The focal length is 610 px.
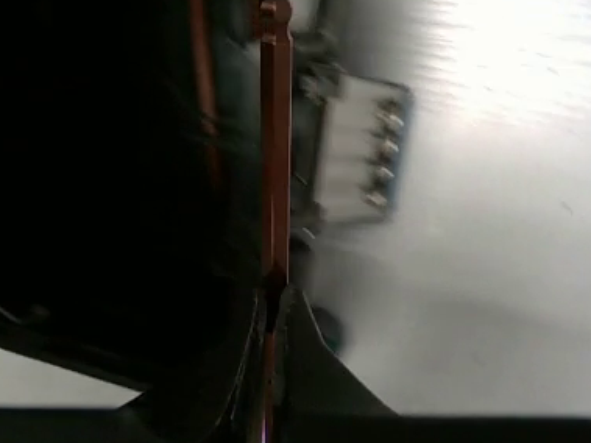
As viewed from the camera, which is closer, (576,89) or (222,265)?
(576,89)

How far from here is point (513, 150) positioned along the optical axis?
0.287m

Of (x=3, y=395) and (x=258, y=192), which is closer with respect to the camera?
(x=258, y=192)

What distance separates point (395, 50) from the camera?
297mm

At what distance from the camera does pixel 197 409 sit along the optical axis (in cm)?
7.7

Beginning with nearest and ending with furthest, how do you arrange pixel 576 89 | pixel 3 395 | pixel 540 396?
pixel 576 89 → pixel 540 396 → pixel 3 395

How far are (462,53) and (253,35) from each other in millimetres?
104

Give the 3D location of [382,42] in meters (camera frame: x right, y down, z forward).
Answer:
(0.043, -0.087, 0.298)

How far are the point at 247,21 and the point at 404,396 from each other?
21.1 cm

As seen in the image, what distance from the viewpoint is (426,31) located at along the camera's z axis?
291mm

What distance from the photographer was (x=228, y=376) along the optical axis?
9.0cm

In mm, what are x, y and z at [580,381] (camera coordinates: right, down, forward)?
(139, 78, 291)

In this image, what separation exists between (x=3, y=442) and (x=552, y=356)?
302 millimetres

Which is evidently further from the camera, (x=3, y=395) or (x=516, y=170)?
(x=3, y=395)

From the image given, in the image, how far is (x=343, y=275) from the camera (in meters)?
0.321

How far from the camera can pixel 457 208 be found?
29.8 cm

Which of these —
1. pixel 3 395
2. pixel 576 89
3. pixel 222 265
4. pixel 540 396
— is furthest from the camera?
pixel 3 395

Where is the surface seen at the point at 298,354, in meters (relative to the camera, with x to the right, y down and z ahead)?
(0.001, 0.022, 0.100)

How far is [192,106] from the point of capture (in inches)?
12.94

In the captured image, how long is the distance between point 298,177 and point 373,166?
7.3cm

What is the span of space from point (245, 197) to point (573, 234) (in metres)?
0.164

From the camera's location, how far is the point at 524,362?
299 millimetres

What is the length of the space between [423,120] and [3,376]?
1.035 feet
